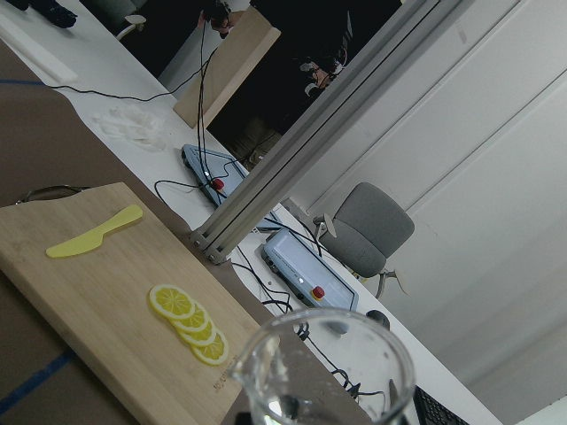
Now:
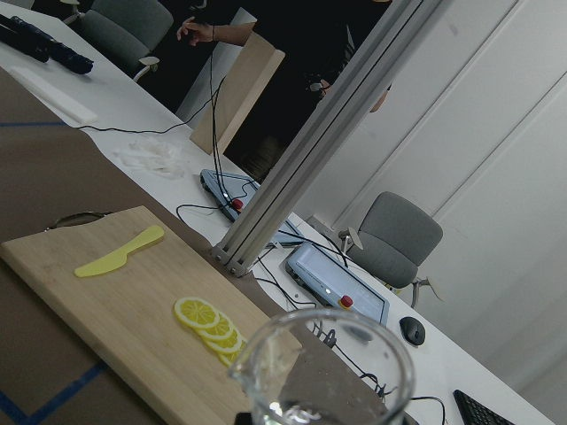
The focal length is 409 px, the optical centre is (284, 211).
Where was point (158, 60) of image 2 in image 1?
[144, 19]
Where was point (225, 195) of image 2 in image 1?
[206, 173]
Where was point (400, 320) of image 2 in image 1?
[367, 313]
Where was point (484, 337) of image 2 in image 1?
[441, 331]
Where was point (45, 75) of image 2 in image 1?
[23, 25]
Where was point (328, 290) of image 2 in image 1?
[301, 280]
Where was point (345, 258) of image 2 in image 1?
[320, 247]
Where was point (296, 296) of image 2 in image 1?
[269, 283]
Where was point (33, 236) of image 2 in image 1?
[2, 209]
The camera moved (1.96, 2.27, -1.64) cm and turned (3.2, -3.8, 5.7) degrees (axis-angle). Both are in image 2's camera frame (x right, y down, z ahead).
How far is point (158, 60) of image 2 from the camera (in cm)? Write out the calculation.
Same point in image 1: (144, 19)
Lens distortion: small
Corrected for the turn = (144, 19) rotated by (-3.2, 3.8, -5.7) degrees = (160, 63)
Shift in y = 63 - 60 = 3 px, too small to triangulate
Depth by eye ~ 235.8 cm
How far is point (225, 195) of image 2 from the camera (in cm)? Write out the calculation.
Same point in image 1: (206, 173)
Lens distortion: small
Corrected for the turn = (206, 173) rotated by (-3.2, 3.8, -5.7) degrees = (232, 203)
Shift in y = 203 - 195 = 8 px, too small to triangulate
Depth by eye ~ 108.6 cm
